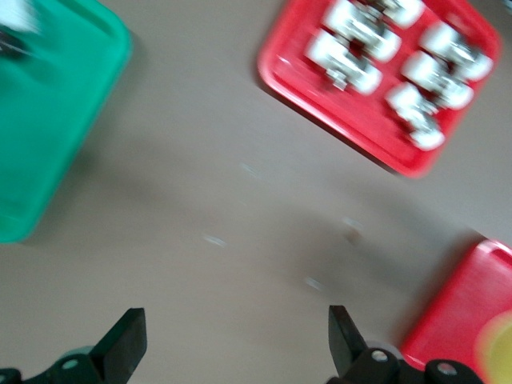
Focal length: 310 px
The green tray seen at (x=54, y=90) right of the gripper? Reply YES or NO. Answer: NO.
Estimate the vertical offset, in the gripper's own frame, from the end-effector axis to the green tray. Measure in cm. Answer: 17.7 cm up.
fingertips to the green tray, forward component along the gripper's axis only in cm? Answer: About 24.8 cm.
